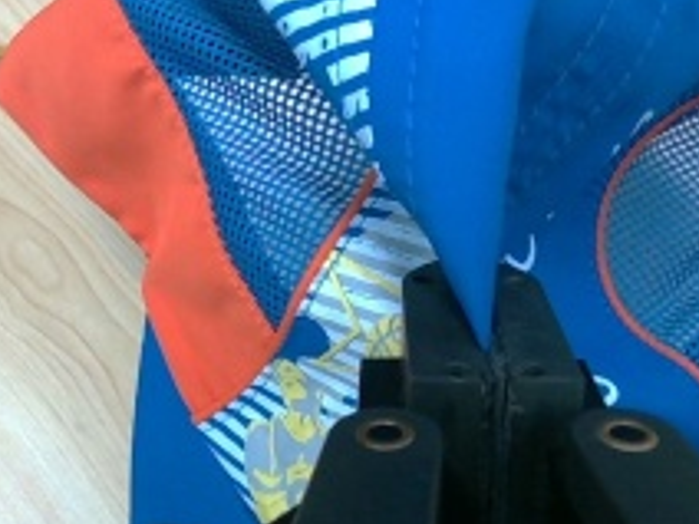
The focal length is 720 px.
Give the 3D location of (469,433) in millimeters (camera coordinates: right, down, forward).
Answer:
(14, 19, 80)

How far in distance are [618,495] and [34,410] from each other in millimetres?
228

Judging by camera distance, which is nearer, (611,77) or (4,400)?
(611,77)

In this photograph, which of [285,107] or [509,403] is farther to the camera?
[285,107]

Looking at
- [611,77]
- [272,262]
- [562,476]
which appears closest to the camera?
[562,476]

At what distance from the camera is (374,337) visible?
5.27 inches

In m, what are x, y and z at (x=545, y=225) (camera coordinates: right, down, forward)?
(0.038, -0.007, 0.137)

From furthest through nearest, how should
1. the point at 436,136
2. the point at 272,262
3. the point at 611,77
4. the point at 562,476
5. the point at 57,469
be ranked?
the point at 57,469
the point at 272,262
the point at 611,77
the point at 436,136
the point at 562,476

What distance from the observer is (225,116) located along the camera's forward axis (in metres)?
0.14

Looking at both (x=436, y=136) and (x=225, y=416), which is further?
(x=225, y=416)

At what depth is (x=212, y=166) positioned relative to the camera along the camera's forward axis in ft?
0.47

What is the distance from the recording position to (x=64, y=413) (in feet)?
0.80

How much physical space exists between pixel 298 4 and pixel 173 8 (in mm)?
46

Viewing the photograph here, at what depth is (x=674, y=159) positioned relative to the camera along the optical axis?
0.14m

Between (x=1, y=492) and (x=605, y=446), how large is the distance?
229mm

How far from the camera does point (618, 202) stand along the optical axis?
139 mm

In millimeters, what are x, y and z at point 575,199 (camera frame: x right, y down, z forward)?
(44, -12, 137)

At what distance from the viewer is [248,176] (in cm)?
14.1

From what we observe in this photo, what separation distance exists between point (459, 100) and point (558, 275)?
0.183ft

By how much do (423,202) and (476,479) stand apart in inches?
1.40

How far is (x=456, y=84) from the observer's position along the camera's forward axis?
95 millimetres

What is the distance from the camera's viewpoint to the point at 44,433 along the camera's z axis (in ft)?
0.80
